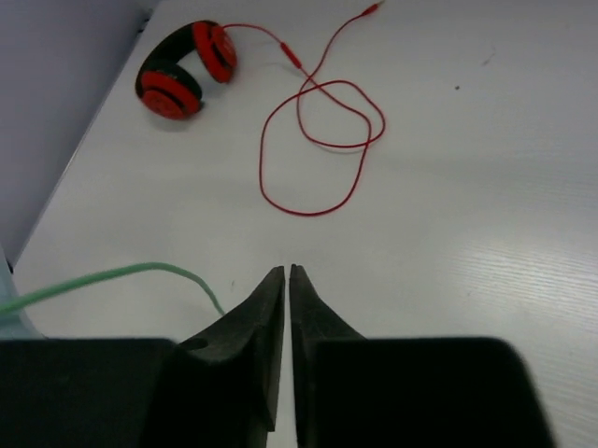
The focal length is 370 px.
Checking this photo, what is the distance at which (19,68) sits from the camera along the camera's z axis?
61.6 cm

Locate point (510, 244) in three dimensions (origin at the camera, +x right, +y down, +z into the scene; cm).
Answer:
(18.8, 1.6, 32.8)

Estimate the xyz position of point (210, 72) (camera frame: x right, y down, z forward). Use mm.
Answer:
(-127, -218, 517)

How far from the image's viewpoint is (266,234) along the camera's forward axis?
1.424ft

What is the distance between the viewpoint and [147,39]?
716 millimetres

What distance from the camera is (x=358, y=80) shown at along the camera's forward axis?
47.0 centimetres

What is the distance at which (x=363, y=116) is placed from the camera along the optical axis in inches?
17.42

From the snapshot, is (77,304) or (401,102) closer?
(401,102)

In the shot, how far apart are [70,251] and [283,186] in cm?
36.0

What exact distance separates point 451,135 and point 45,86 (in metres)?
0.689

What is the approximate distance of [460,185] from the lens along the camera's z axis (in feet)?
1.202

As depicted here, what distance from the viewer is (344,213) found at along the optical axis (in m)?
0.405

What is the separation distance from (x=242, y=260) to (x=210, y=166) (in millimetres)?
158

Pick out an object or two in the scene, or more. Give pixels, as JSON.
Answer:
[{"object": "cable", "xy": [112, 273]}]

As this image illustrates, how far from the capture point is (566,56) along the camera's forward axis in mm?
375

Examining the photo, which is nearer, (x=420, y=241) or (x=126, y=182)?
(x=420, y=241)

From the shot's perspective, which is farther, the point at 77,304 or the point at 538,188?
the point at 77,304

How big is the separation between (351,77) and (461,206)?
0.228m
